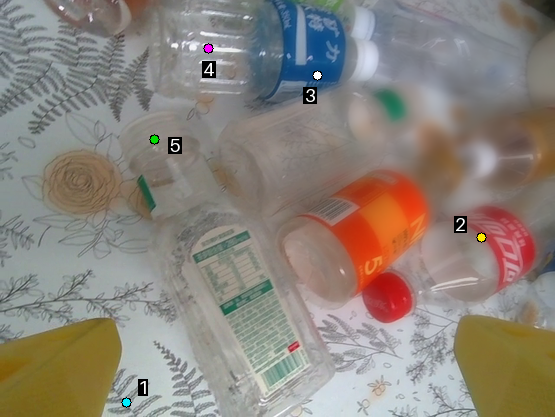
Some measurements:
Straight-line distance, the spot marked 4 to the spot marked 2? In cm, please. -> 21.1 cm.
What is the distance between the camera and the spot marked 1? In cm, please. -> 17.7 cm.
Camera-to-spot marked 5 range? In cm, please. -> 17.4 cm.
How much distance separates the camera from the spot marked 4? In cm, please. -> 18.7 cm.
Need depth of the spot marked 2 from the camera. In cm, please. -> 22.7 cm.
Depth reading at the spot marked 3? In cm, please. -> 21.9 cm.
